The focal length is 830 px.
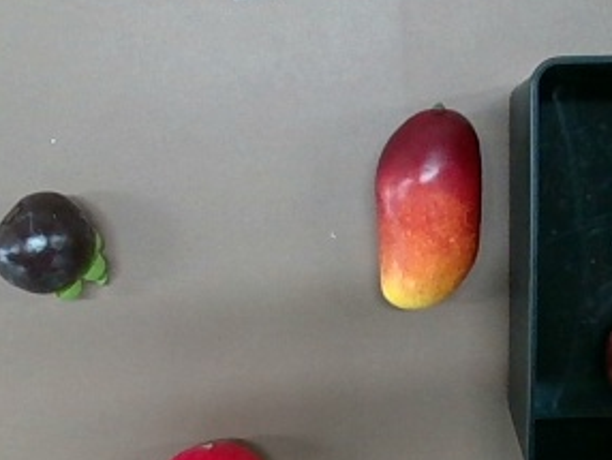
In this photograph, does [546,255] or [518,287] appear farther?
[546,255]

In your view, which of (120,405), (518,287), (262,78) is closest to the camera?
(518,287)

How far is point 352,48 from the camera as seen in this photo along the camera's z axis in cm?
52.0

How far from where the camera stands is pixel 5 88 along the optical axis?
1.743 ft

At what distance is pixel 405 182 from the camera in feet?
1.571

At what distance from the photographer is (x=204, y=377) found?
0.554 m

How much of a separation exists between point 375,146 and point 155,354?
0.656 ft

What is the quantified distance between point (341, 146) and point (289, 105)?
41 millimetres

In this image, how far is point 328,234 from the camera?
53.7cm

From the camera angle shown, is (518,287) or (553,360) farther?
(553,360)

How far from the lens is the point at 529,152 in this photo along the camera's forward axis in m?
0.431

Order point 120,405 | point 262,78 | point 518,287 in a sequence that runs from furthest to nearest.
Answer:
point 120,405 > point 262,78 > point 518,287

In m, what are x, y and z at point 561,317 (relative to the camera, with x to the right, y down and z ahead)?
(0.167, 0.057, 0.540)

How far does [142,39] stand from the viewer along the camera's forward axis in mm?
524

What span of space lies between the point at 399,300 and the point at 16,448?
0.285 meters

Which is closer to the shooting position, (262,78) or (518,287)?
(518,287)

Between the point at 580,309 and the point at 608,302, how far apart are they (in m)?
0.019

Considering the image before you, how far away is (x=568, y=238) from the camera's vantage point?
532mm

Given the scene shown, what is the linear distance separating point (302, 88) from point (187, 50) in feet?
0.250

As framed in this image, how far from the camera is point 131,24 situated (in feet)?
1.715

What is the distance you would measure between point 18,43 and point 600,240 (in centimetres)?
39.1

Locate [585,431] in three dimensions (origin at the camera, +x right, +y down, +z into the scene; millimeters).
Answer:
(181, 130, 532)

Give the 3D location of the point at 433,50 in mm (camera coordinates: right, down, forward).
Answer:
(79, -112, 519)
